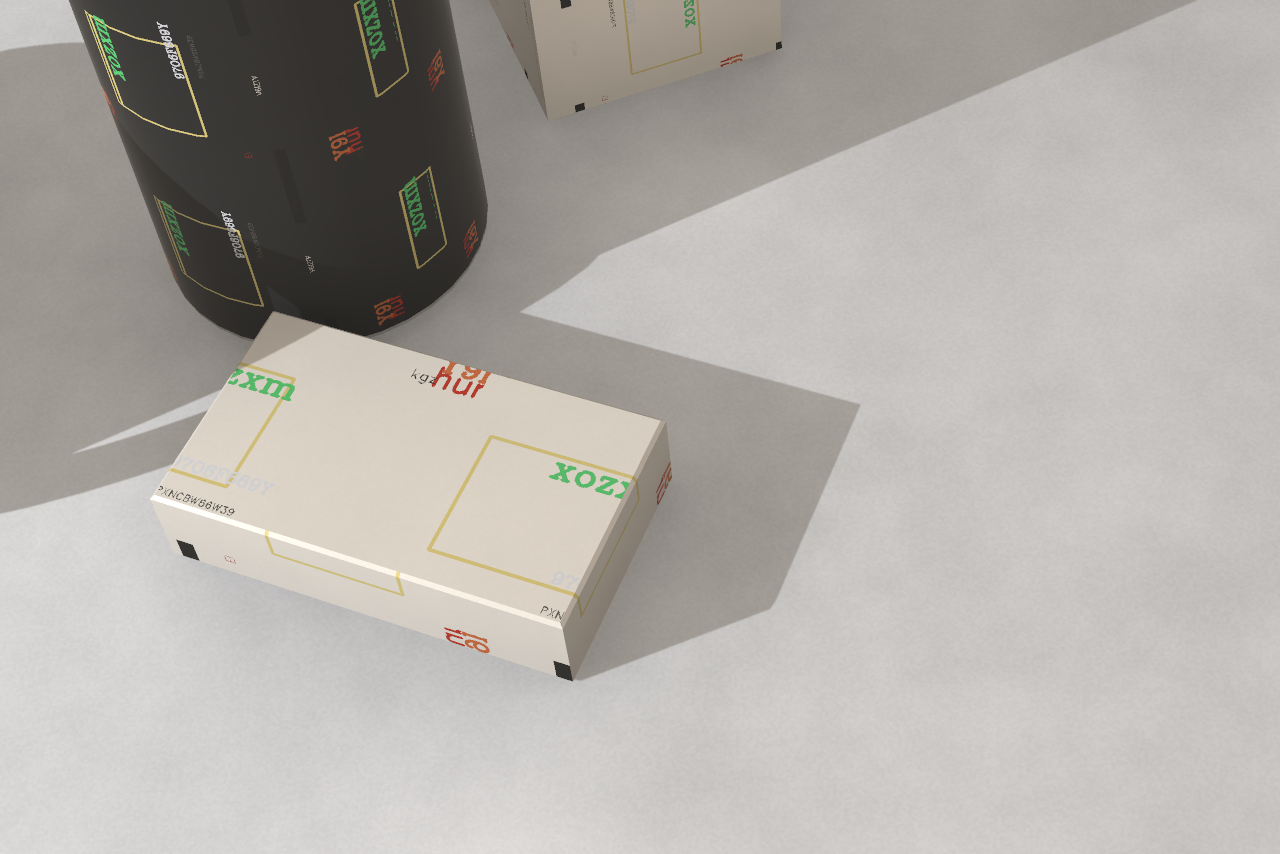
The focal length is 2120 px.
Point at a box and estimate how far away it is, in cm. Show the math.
Pixel: (418, 491)
Edges: (204, 417), (633, 555)
Span in pixels = √((633 - 204)² + (555 - 417)²) = 451 px
True span ≈ 9.3 cm
Depth = focal length · true span / span in pixels = 2120 · 9.3 / 451 = 43.7 cm
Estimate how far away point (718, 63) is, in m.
0.51
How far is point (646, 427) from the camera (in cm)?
42.4
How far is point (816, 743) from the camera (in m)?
0.40
